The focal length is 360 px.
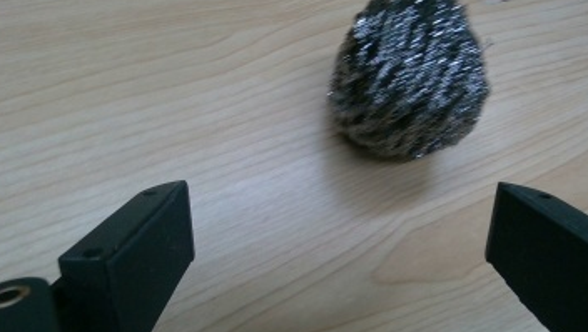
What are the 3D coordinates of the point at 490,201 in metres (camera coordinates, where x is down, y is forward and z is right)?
(0.014, 0.145, 0.081)

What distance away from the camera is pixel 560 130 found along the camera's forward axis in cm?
16.4

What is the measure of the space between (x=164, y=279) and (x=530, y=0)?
241 millimetres

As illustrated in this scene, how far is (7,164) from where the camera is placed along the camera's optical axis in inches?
5.60

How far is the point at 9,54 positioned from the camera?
16.8 cm

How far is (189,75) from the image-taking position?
0.17 metres

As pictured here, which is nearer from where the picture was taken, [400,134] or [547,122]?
[400,134]

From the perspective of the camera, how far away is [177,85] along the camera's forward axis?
164 millimetres

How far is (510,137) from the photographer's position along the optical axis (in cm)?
16.1

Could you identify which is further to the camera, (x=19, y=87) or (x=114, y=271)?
(x=19, y=87)

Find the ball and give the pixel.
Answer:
(410, 72)

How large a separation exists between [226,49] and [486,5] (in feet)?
0.48

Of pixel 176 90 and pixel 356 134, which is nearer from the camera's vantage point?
pixel 356 134

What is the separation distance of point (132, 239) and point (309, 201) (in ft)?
0.26

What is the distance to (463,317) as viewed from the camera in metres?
0.12

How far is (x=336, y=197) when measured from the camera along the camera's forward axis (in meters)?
0.14

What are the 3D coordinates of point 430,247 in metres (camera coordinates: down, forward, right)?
(0.031, 0.135, 0.052)

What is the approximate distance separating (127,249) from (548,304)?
0.09 m
